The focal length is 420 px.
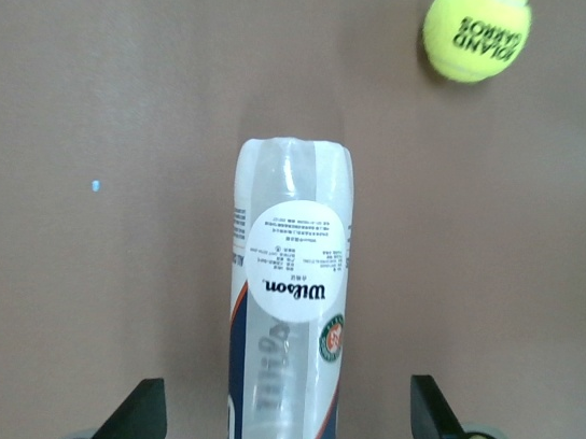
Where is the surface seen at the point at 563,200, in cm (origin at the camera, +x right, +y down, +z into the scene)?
(23.9, -1.7, 35.3)

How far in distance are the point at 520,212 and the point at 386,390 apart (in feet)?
0.617

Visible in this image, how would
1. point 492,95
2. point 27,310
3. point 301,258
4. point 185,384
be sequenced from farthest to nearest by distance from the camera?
point 492,95 > point 185,384 > point 27,310 > point 301,258

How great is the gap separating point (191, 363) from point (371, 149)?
203 mm

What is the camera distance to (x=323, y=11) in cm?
29.3

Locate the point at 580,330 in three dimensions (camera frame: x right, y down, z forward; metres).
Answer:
(0.270, 0.105, 0.371)

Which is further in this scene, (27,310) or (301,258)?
(27,310)

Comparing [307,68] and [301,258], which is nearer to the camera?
[301,258]

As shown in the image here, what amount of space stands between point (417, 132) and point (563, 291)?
206mm

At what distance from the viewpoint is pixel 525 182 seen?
1.124ft

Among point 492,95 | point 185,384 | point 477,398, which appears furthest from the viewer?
point 477,398

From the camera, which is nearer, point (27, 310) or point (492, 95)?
point (27, 310)

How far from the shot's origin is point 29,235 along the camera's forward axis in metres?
0.268

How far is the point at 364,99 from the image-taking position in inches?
12.02

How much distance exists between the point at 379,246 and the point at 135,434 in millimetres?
230

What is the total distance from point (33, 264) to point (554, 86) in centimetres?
41.4

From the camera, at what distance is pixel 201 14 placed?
277 mm

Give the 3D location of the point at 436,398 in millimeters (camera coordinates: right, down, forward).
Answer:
(45, 56, 125)

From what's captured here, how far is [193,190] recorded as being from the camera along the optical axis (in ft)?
0.940

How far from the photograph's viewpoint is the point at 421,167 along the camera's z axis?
0.320 m

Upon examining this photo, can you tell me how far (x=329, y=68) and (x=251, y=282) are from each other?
6.39 inches

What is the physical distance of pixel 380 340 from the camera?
327 mm

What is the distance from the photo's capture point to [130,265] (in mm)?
283
